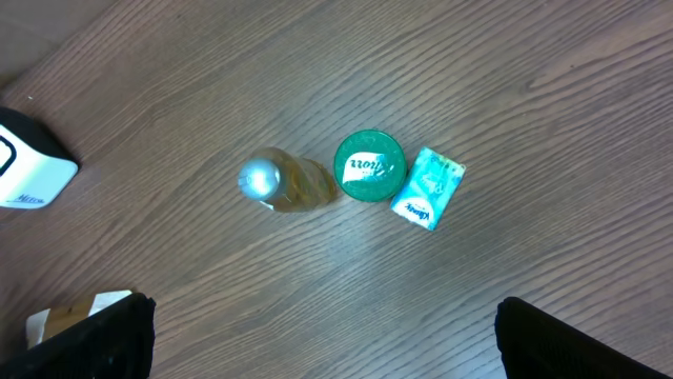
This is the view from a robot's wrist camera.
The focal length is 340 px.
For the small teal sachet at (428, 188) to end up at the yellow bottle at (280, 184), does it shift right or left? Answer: Left.
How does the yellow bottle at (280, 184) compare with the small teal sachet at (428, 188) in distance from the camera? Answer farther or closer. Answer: Closer.
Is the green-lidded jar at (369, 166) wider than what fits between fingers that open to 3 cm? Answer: Yes.
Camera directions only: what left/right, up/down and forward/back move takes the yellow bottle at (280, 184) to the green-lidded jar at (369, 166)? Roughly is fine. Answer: 7 cm to the right, 2 cm up, 6 cm forward.
